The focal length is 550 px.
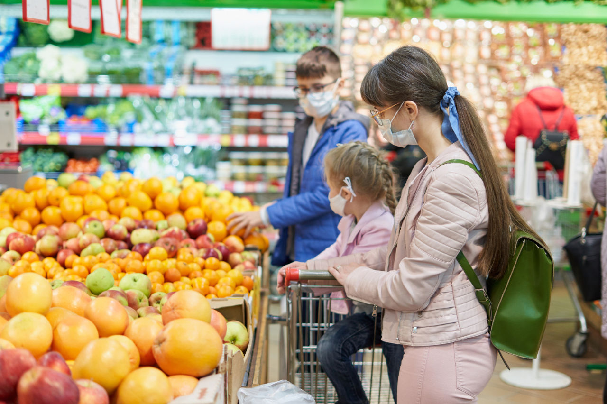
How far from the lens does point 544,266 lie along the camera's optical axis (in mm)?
1512

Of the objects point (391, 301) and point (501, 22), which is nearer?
point (391, 301)

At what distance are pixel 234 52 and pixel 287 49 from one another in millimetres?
654

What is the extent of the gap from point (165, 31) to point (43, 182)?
9.72 feet

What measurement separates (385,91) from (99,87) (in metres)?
4.17

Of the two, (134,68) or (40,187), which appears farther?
(134,68)

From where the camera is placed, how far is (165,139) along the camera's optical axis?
509 cm

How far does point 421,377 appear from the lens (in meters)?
1.52

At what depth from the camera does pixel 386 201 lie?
2.26 meters

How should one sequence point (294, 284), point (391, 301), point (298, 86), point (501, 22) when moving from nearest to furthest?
point (391, 301) → point (294, 284) → point (298, 86) → point (501, 22)

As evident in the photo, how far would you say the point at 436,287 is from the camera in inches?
58.9

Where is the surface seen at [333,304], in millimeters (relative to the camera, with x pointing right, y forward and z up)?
(122, 2252, -422)

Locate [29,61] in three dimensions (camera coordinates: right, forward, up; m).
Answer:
(-2.69, 5.34, 1.38)

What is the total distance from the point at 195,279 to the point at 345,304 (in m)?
0.64

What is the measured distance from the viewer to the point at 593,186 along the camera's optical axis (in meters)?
3.25

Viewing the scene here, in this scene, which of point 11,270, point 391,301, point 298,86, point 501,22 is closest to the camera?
point 391,301

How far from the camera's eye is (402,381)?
1.58m

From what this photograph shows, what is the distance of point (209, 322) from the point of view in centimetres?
149

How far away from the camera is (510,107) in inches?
257

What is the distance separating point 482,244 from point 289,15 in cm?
439

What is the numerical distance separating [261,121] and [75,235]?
9.30 feet

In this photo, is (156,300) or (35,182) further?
(35,182)

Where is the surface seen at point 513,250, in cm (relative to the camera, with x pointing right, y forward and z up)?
(59, 152, -14)
